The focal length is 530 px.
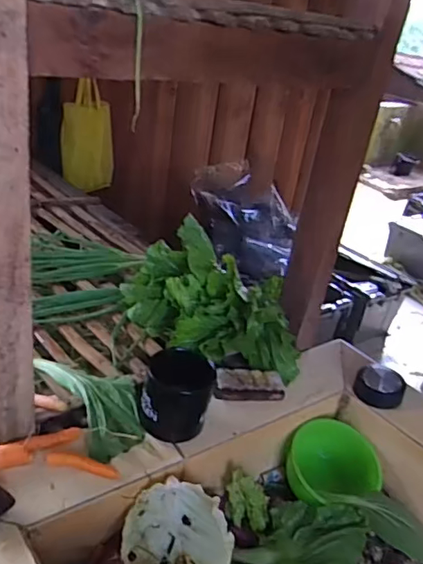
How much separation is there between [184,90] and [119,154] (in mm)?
436

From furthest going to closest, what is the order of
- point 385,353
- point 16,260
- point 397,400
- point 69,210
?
point 385,353 → point 69,210 → point 397,400 → point 16,260

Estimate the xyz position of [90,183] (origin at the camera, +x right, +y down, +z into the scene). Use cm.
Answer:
(-45.2, -36.4, 201.1)

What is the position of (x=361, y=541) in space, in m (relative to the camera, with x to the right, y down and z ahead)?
(0.189, 0.328, 0.663)

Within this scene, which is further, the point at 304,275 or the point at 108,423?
the point at 304,275

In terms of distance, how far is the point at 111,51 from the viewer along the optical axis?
1.529ft

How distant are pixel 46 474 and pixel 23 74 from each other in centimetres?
40.6

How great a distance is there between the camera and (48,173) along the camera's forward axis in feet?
4.63

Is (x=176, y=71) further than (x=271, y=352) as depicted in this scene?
No

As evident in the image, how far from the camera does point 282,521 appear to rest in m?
0.72

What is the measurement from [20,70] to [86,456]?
41.6 cm

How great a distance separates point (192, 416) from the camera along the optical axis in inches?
25.45

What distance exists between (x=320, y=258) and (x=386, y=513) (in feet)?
1.18

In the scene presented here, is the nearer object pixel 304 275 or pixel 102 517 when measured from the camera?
pixel 102 517

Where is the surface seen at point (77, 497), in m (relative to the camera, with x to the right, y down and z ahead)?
(-0.144, 0.232, 0.570)

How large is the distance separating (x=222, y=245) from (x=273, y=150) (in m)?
0.93

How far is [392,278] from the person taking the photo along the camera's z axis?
2.71 m

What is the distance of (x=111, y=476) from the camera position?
0.60 metres

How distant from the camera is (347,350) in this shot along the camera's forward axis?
0.91 m

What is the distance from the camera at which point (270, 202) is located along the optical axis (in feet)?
7.10

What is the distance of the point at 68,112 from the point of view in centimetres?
188.0

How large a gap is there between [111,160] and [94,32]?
65.42 inches

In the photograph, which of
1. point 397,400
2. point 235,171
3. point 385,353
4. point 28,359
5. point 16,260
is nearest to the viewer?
point 16,260
